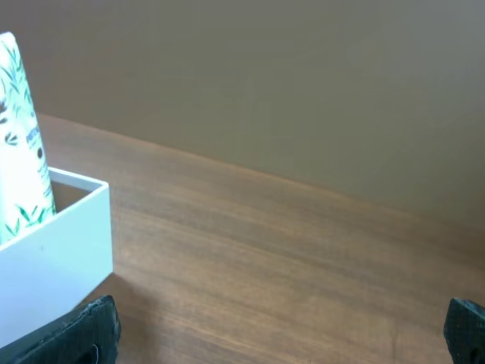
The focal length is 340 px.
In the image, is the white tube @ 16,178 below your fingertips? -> no
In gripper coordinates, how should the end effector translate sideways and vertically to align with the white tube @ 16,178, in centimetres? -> 20.8 centimetres left, 2.8 centimetres down
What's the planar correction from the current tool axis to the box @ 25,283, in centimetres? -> 18.6 centimetres left, 8.7 centimetres down
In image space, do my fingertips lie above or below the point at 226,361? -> above
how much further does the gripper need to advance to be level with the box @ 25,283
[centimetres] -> 11.5 centimetres
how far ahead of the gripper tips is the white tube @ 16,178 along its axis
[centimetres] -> 16.2 centimetres
